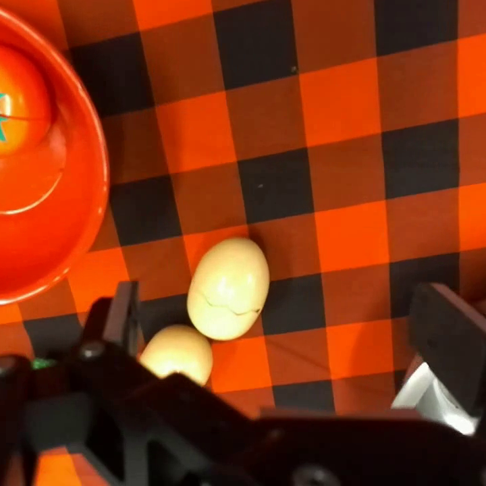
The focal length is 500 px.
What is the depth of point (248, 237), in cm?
30.1
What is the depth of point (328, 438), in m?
0.09
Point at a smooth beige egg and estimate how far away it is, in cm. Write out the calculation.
Position in the image: (228, 291)
Endpoints: (210, 337), (247, 239)
Size in the image = √((247 - 210)² + (337 - 239)²) = 105 px
True size ≈ 6.0 cm
Depth = focal length · true size / size in the image = 500 · 6.0 / 105 = 28.6 cm
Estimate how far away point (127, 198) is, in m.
0.30
